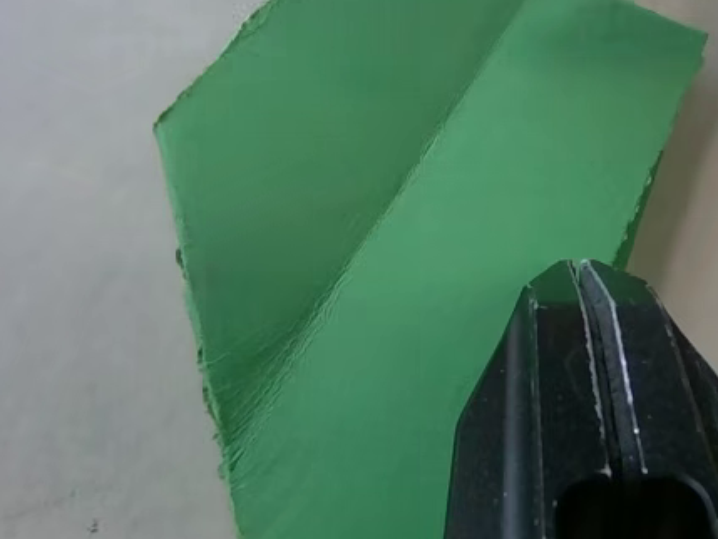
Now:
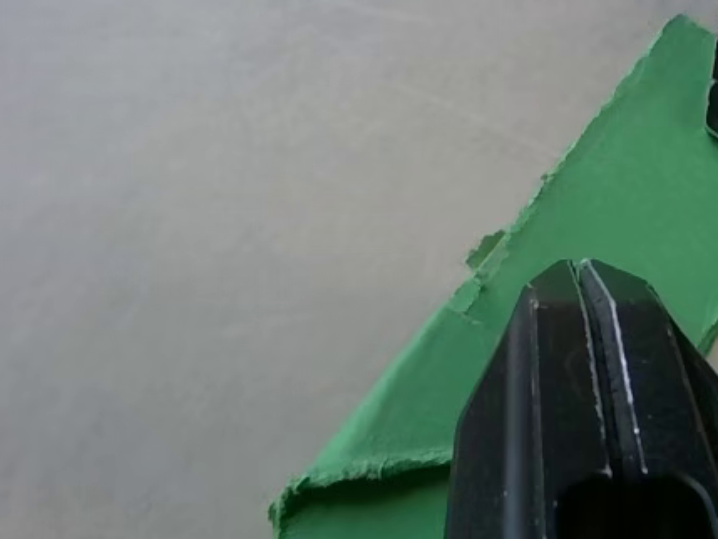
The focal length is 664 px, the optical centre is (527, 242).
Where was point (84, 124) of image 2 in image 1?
[72, 121]
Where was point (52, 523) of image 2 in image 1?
[43, 473]
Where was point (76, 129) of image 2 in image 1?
[64, 125]
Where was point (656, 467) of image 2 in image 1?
on the gripper
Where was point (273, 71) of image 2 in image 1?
hidden
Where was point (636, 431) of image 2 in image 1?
on the gripper
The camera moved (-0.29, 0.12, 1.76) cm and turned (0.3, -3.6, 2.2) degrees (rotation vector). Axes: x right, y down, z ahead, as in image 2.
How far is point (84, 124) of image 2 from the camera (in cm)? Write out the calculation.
Match in image 1: (72, 121)
Lens distortion: small
With the camera's turn undone = (72, 121) rotated by (-0.3, 3.6, -2.2) degrees = (127, 145)
Disparity in x = 127 - 84 = 43 px
Pixels from centre = 127 - 527 = -400 px
Depth = (focal length * move right - pixels from centre * move ahead) / disparity = (664 * (-0.29) - (-400) * 1.76) / 43 = (-192.56 - (-704)) / 43 = 511.44 / 43 = 11.9 cm
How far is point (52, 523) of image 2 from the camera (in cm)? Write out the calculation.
Match in image 1: (43, 473)
Lens distortion: too large to triangulate
Estimated depth ≈ 9.0 cm
